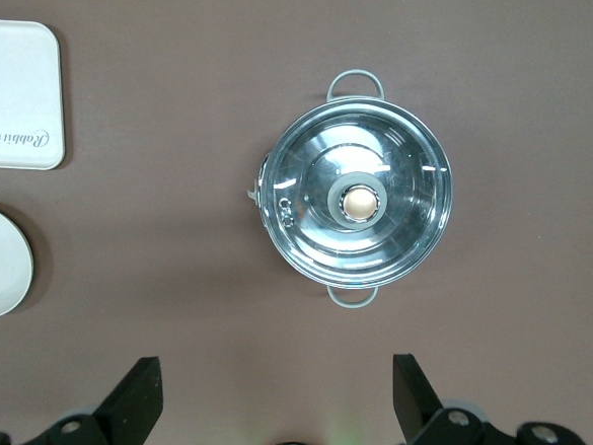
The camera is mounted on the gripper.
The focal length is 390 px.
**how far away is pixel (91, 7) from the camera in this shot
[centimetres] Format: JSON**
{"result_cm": 58.2}

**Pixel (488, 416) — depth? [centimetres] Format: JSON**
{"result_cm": 68.2}

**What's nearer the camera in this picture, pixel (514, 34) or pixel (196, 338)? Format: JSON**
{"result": "pixel (514, 34)"}

